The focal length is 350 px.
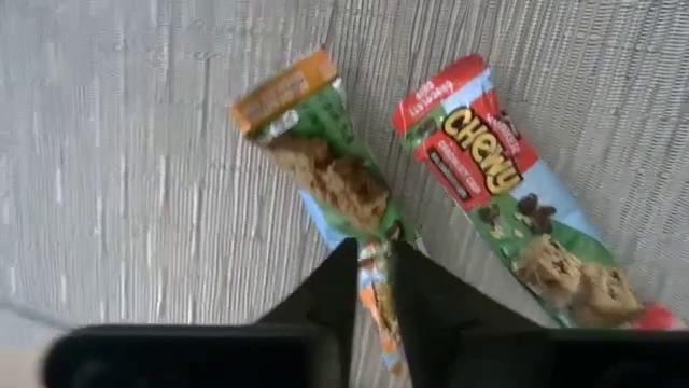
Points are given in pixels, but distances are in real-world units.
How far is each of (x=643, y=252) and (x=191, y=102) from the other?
0.648 feet

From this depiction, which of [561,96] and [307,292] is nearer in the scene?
[307,292]

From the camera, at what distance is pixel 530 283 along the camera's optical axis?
0.133 meters

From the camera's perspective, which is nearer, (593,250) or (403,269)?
(403,269)

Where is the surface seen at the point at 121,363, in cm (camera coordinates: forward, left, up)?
(3.5, 2.3, -1.7)

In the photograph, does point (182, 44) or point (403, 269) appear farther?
point (182, 44)

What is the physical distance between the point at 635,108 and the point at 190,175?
0.596ft

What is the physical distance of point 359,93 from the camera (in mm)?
139

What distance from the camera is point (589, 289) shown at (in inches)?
5.07

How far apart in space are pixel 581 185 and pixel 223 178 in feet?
0.488

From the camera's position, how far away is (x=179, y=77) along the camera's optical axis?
146 millimetres

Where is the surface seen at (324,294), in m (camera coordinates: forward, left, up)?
(0.070, 0.004, -0.019)

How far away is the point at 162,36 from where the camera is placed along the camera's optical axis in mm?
143

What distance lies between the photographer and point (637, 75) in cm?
12.6

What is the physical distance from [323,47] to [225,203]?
7.9cm

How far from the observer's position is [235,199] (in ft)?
0.510

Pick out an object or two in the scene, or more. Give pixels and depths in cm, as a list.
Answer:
- green-orange granola bar (322,162): 12.1 cm
- red-green bar (506,205): 12.4 cm

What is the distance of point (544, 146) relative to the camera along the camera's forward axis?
0.135 m
